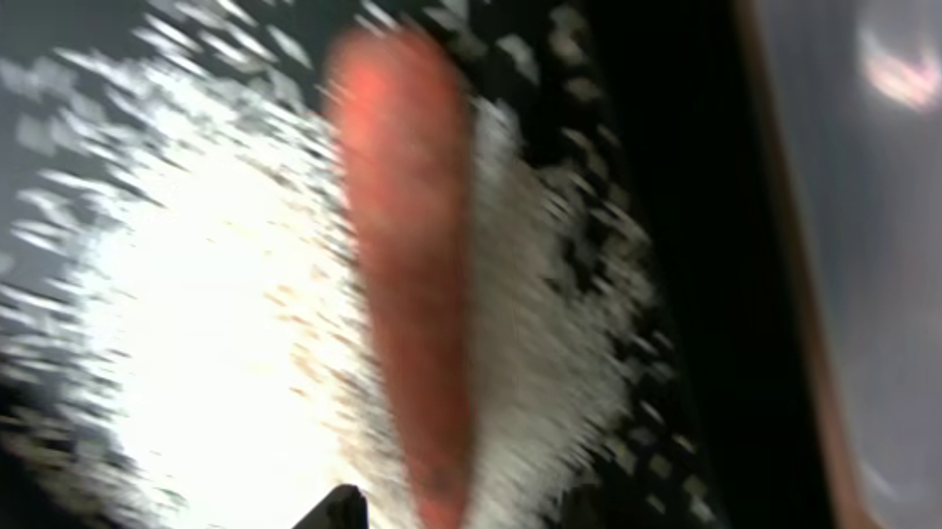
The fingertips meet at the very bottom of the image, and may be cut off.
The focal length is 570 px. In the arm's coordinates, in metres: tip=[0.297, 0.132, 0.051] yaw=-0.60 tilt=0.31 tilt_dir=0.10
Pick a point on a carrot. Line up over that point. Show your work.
Carrot: pixel (399, 107)
Where the gripper would land: (415, 414)
Offset right in the picture ≈ -0.005 m
Offset up in the picture ≈ 0.067 m
Picture right, in the arm's axes = (cos(yaw), sin(yaw)) = (cos(-0.60), sin(-0.60)) = (0.825, -0.565)
Picture up, in the arm's axes = (-sin(yaw), cos(yaw)) = (0.565, 0.825)
Move = offset right × picture right + offset up × picture up = -0.005 × (0.825, -0.565) + 0.067 × (0.565, 0.825) = (0.034, 0.058) m
Goal = tip + move = (0.297, 0.132) + (0.034, 0.058) = (0.331, 0.190) m
Length of the move = √(0.034² + 0.058²) = 0.067 m
Lined up before moving (within 0.02 m)? 0.067 ≥ 0.02, so no
